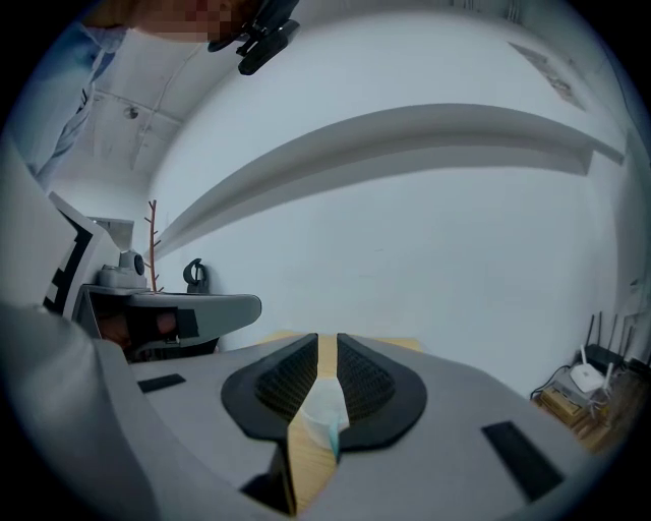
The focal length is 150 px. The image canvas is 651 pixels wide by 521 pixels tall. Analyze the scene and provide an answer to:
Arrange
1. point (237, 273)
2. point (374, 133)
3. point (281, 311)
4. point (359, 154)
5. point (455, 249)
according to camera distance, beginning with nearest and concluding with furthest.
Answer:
1. point (455, 249)
2. point (374, 133)
3. point (359, 154)
4. point (281, 311)
5. point (237, 273)

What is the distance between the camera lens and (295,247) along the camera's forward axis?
66.1 cm

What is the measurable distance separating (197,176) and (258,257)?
0.727 metres

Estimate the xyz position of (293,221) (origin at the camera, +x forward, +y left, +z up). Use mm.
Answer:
(670, 150, 164)

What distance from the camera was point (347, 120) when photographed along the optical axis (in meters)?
0.410

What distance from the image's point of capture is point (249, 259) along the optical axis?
766mm

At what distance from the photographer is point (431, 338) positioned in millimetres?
450

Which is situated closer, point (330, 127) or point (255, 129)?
point (330, 127)

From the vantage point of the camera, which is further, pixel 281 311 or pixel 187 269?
pixel 187 269

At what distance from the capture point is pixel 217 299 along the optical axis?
9.4cm

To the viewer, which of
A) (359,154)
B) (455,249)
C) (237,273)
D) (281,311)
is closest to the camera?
(455,249)

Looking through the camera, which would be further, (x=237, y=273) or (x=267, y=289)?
(x=237, y=273)

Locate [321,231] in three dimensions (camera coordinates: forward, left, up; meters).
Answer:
(0.618, 0.020, 0.107)

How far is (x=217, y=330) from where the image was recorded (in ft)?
0.299

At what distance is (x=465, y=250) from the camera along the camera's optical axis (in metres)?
0.421

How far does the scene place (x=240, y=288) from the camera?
31.24 inches

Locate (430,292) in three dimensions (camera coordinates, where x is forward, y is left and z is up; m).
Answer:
(0.462, -0.358, -0.120)

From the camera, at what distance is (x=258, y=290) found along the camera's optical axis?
738 millimetres

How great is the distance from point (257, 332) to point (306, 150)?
91.3cm

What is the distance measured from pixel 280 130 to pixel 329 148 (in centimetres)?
21.4

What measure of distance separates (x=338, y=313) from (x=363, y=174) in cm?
56.3

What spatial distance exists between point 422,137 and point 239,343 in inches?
55.95

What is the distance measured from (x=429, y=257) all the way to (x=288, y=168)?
711 millimetres
